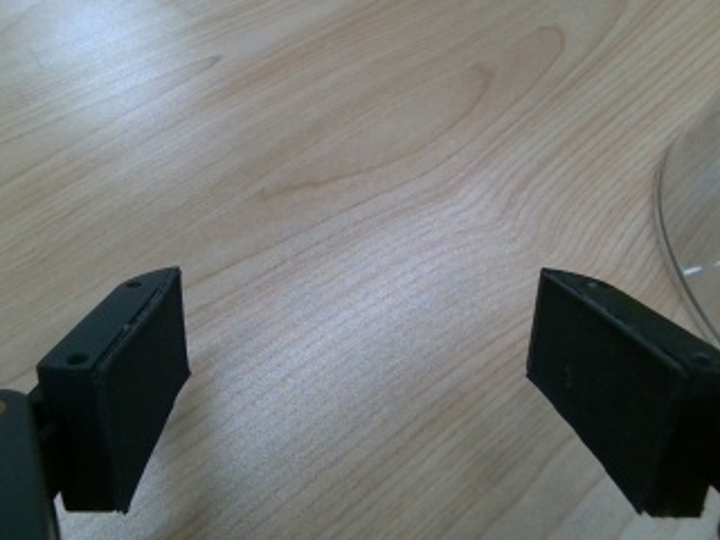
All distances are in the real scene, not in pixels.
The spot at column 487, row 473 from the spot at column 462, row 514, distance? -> 0.4 inches
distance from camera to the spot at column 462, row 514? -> 4.2 inches
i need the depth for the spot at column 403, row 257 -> 5.4 inches
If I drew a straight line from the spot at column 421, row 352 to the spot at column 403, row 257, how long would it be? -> 1.1 inches
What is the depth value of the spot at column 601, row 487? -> 4.5 inches
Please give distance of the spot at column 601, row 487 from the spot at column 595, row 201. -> 3.3 inches
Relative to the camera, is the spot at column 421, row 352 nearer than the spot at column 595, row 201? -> yes
